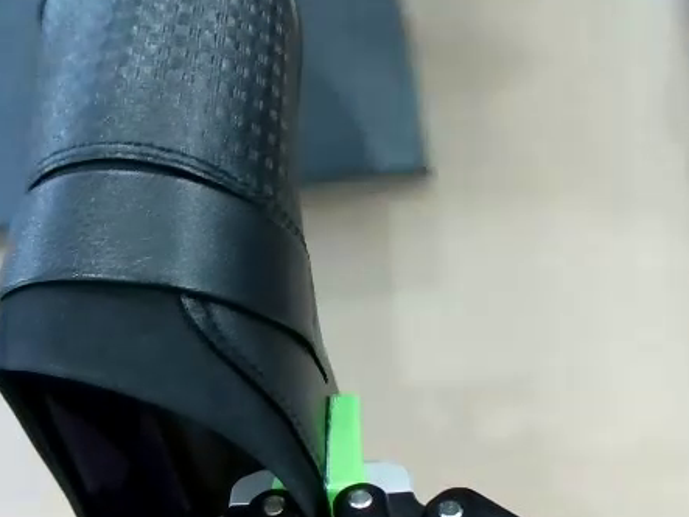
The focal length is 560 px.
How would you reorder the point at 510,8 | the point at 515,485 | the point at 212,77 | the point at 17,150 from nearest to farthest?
the point at 212,77
the point at 515,485
the point at 17,150
the point at 510,8

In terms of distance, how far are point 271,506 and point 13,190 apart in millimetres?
389

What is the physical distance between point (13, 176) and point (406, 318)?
0.319m

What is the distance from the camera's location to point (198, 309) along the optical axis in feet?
0.321

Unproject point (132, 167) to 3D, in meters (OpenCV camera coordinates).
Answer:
(-0.041, -0.018, 0.103)

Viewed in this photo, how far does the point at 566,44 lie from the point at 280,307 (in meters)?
0.409

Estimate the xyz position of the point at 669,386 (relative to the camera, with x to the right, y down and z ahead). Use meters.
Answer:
(0.225, 0.086, 0.338)

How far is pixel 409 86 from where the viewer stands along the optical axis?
1.136ft

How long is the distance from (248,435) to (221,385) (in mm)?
10

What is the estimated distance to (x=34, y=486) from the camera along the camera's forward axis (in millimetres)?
390

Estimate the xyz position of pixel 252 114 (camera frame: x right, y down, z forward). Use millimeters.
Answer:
(-20, -32, 122)

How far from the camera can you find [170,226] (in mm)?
100

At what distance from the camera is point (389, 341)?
379 millimetres

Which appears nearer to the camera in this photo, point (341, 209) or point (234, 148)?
point (234, 148)

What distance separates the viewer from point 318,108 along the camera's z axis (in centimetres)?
35.4

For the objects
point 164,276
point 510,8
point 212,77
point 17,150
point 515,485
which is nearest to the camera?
point 164,276

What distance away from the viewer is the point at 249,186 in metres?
0.115

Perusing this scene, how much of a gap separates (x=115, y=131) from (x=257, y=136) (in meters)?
0.031

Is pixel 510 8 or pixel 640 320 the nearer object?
pixel 640 320

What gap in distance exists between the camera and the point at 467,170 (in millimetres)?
403

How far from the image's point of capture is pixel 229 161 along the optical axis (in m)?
0.113

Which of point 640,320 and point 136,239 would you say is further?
point 640,320

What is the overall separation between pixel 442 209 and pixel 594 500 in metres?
0.228
